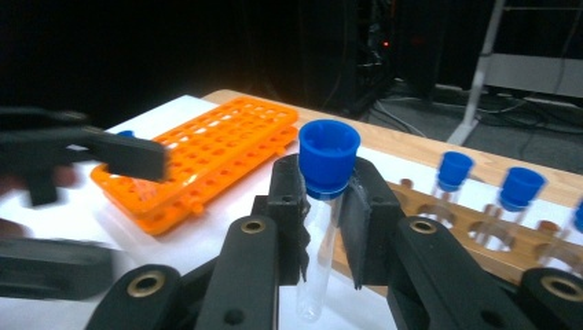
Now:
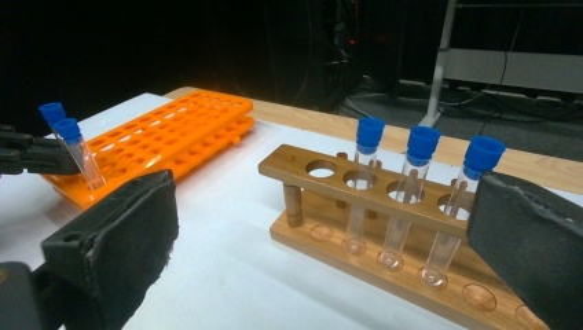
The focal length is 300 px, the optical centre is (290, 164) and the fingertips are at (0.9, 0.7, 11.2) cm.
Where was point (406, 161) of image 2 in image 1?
[496, 203]
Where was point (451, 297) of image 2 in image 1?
out of view
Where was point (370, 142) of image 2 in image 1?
[455, 180]
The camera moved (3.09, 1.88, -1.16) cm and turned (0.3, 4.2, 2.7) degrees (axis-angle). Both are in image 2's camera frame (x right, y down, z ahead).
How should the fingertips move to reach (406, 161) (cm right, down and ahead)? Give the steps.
In image 1: (496, 203)
Lens distortion: small
With the camera's turn undone = (496, 203) rotated by (-0.3, -4.2, -2.7) degrees = (467, 194)
Disparity in x = 467 - 406 = 61 px
Pixels from centre = 467 - 290 = 177 px
Depth = (focal length * move right - pixels from centre * move ahead) / disparity = (300 * 3.09 - 177 * (-1.16)) / 61 = (927 - (-205.32)) / 61 = 1132.32 / 61 = 18.6 cm
Right of the camera = (x - centre x) * depth / focal length = (406 - 290) * 18.6 / 300 = 7.2 cm
Down from the camera = (y - centre y) * depth / focal length = (161 - 164) * 18.6 / 300 = -0.2 cm
Offset = (right, down, depth) - fingertips = (7.2, -0.2, 18.6) - (0.9, 0.7, 11.2) = (6.3, -0.9, 7.4) cm
Is that point where the fingertips would close? no
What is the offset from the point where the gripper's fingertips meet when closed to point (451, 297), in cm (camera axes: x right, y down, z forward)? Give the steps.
In image 1: out of view, so can't triangulate
Depth: about 20.1 cm
Right of the camera = (x - centre x) * depth / focal length = (451 - 290) * 20.1 / 300 = 10.8 cm
Down from the camera = (y - centre y) * depth / focal length = (297 - 164) * 20.1 / 300 = 8.9 cm
Offset = (right, down, depth) - fingertips = (10.8, 8.9, 20.1) - (0.9, 0.7, 11.2) = (9.9, 8.2, 8.9) cm
Is that point where the fingertips would close? no
